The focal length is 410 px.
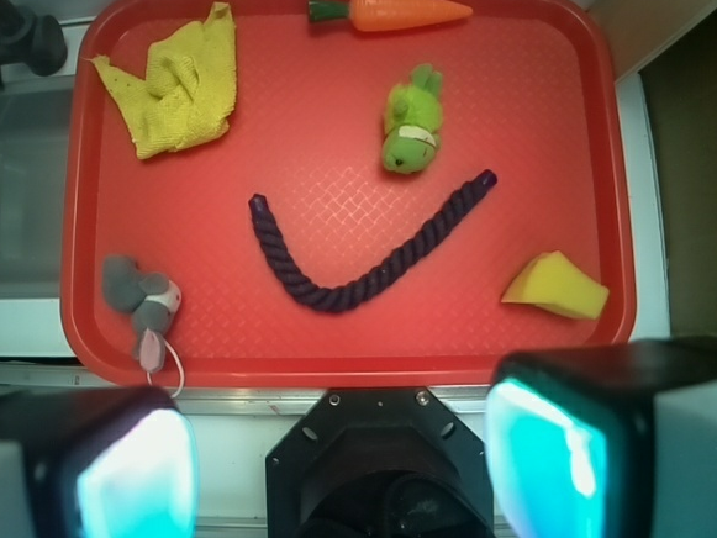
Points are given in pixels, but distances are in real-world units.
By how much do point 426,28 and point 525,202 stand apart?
6.08 inches

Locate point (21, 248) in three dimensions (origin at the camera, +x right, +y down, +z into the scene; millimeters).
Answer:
(-256, -16, 285)

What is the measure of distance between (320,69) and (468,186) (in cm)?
14.2

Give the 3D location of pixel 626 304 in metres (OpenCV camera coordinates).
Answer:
(0.191, 0.025, 0.287)

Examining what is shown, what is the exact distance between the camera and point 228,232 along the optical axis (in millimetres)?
292

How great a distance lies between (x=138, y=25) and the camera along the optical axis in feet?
0.978

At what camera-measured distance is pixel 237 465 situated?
283 millimetres

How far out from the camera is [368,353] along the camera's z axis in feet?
0.958

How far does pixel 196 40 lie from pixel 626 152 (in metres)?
0.341

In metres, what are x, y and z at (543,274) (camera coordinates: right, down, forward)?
(0.124, 0.004, 0.274)

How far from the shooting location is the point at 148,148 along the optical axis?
0.933ft

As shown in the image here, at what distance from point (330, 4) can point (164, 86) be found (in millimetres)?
137

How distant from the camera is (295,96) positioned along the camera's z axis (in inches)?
11.84

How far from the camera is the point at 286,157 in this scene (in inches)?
11.72

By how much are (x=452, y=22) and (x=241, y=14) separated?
0.164 meters

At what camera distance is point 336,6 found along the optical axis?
29.4 centimetres

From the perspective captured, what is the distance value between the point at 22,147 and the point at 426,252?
32.0 cm

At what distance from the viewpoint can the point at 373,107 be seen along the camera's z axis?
0.303 meters
